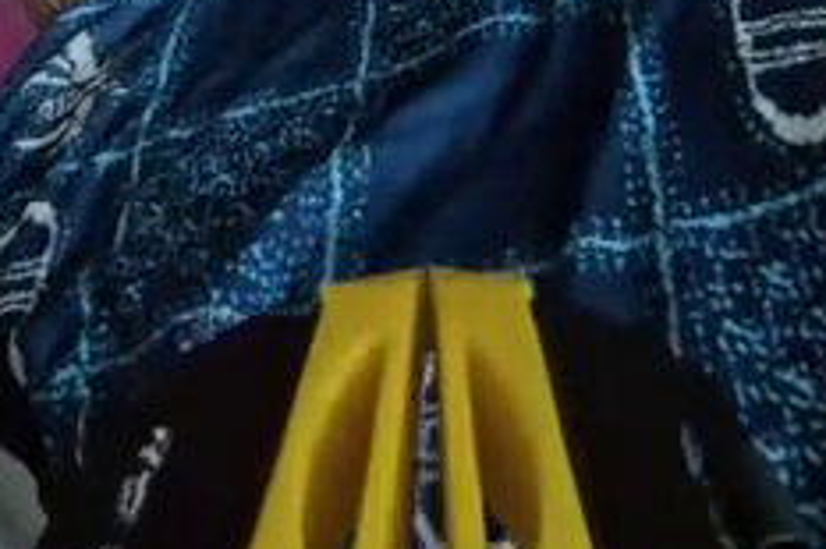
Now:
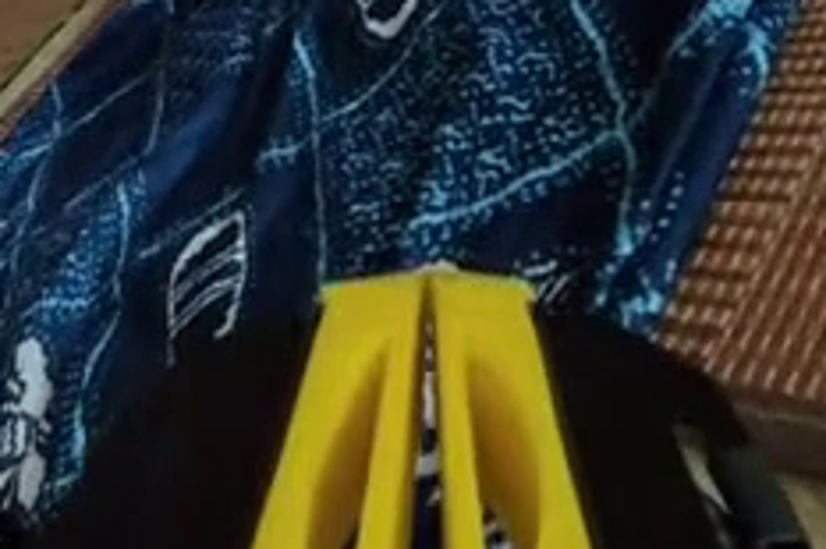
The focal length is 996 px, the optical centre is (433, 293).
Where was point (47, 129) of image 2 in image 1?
out of view
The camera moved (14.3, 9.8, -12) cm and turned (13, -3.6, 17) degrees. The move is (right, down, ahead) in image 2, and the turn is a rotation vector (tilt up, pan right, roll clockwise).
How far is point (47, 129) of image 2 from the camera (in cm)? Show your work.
Match in image 1: out of view, so can't triangulate
Estimated depth ≈ 67.3 cm
